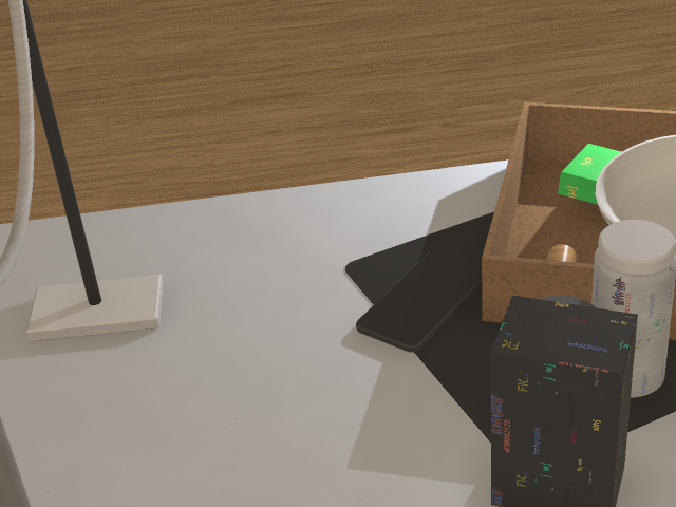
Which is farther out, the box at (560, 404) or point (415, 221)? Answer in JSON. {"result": "point (415, 221)"}
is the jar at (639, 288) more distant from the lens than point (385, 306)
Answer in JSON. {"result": false}
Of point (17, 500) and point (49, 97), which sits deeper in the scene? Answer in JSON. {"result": "point (49, 97)"}
